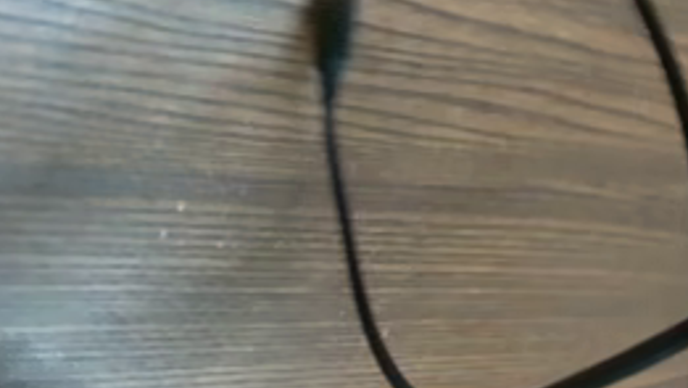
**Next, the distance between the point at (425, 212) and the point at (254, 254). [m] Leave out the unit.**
0.070

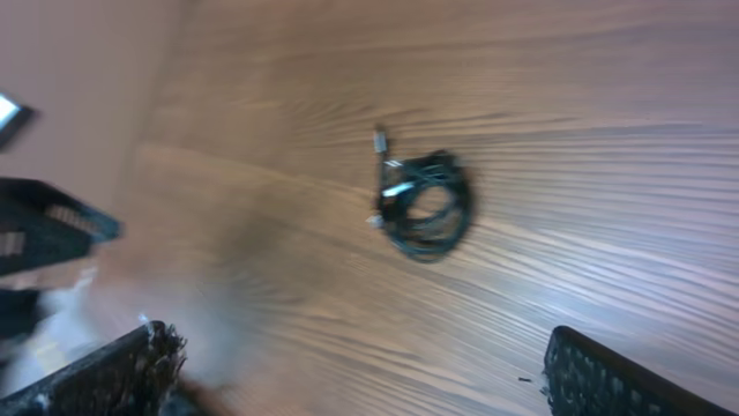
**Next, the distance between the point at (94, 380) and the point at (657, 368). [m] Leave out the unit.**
0.374

